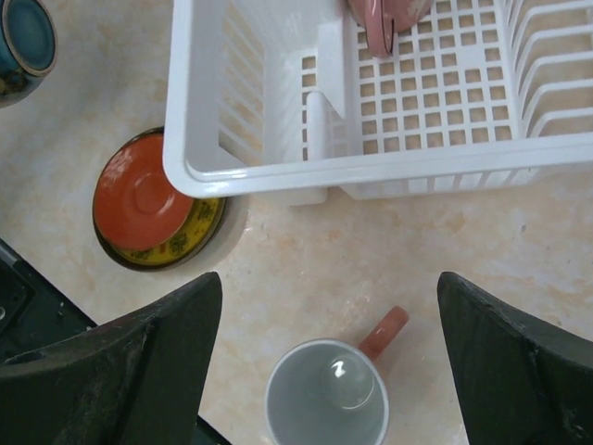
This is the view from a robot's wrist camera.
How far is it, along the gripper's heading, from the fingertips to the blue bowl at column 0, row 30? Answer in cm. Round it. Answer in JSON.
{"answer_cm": 20}
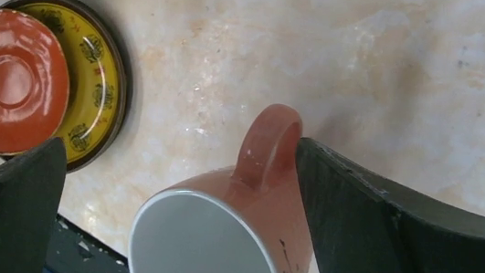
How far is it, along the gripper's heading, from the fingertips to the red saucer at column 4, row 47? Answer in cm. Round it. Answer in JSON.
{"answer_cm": 16}
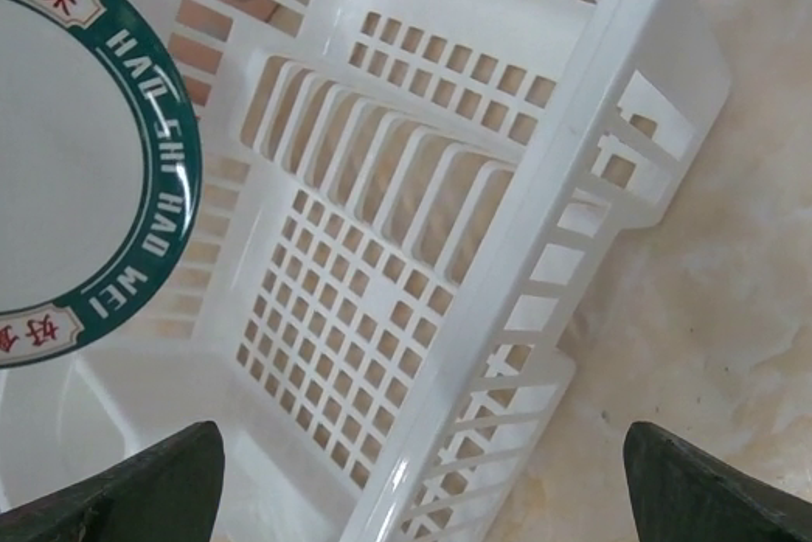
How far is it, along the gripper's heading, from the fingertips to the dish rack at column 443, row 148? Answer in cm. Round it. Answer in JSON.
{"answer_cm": 24}
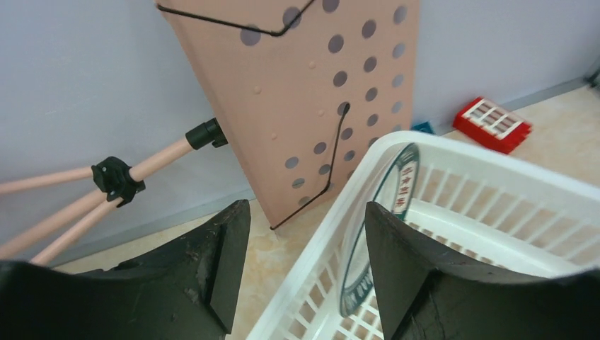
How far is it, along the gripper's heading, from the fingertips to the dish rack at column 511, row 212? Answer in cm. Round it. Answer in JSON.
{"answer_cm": 12}
